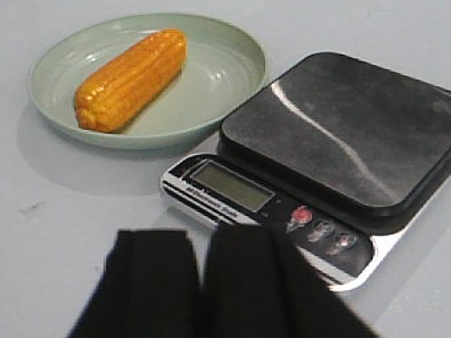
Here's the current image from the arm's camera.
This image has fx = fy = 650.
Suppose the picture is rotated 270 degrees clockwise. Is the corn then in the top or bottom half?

bottom

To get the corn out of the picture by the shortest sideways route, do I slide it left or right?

left

